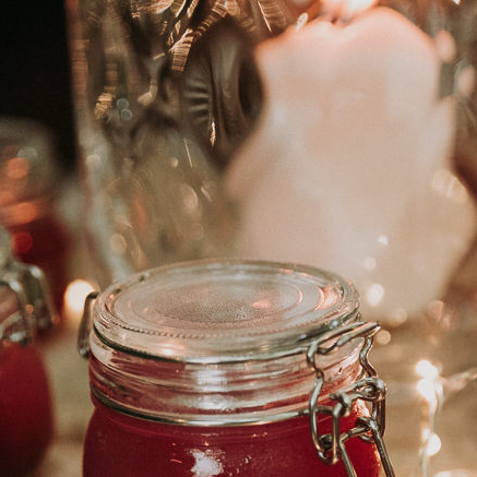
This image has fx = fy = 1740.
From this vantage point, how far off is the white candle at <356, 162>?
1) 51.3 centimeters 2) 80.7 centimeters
1) 51.3 centimeters
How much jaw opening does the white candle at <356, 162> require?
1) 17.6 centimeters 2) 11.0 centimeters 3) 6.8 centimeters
3) 6.8 centimeters
